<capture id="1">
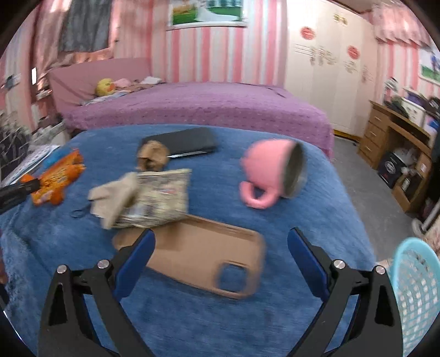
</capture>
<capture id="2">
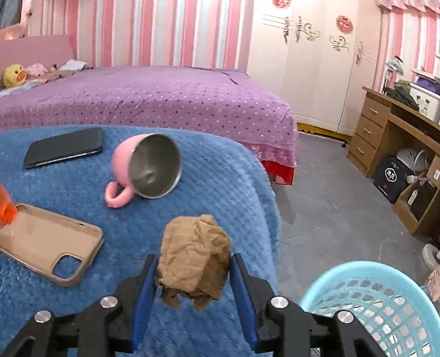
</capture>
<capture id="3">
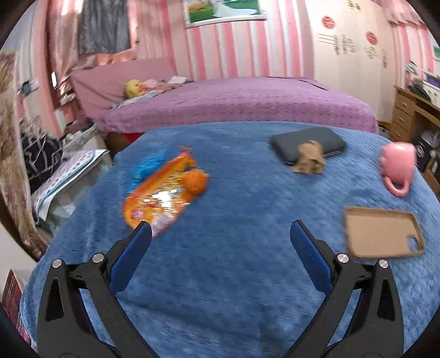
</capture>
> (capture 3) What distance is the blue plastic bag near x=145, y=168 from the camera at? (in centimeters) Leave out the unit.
22.4
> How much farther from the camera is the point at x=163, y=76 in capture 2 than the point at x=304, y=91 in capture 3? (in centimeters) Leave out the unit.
52.5
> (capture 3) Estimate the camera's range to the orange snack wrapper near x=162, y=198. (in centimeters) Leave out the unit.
21.6
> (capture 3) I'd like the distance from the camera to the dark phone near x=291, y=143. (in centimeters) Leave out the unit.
28.8
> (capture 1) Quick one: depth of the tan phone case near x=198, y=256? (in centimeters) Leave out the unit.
15.6
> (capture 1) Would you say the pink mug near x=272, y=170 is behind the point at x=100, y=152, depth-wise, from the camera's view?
No
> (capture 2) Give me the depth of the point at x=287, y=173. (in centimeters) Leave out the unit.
107.8
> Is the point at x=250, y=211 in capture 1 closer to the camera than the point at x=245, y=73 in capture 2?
Yes
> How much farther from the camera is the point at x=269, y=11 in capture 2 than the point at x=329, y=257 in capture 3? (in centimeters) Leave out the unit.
174.1
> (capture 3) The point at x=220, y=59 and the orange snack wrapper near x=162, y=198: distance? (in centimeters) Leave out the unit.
288.8
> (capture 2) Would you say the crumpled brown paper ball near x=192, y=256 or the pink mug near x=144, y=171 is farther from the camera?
pink mug
